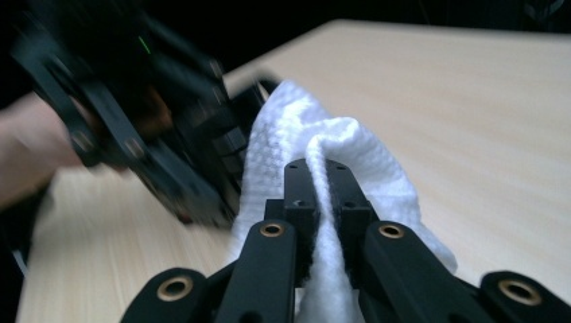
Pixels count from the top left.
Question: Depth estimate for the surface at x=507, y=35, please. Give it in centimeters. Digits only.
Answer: 37.3

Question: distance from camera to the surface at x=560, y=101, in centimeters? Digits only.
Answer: 25.5

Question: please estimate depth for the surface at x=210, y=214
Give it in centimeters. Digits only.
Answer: 13.9

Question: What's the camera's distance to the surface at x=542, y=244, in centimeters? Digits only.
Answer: 17.1

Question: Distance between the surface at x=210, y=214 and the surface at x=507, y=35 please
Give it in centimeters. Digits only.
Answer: 43.8

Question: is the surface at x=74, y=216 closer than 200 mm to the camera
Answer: No

